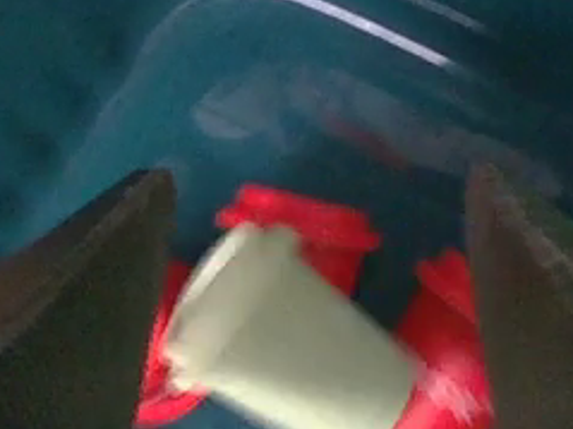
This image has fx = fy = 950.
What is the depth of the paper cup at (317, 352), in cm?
18.5
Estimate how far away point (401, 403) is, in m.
0.183
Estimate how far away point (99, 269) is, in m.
0.108
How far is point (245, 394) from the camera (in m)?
0.178
